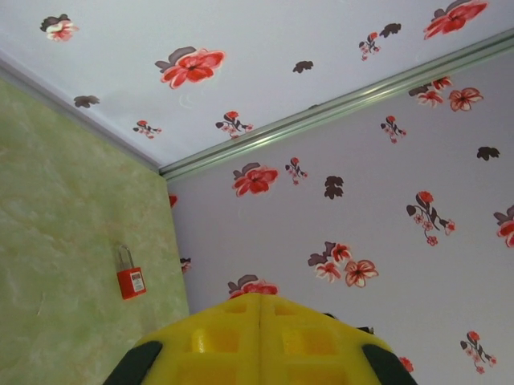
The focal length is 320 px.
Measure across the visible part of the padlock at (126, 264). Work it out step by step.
True size ≈ 9.5 cm
Opposite edges: (121, 244), (135, 296)
Size in pixels = √((135 − 121)² + (296 − 244)²) = 54 px
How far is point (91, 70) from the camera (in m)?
0.502
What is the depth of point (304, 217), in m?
0.735
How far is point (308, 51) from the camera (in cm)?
60.0
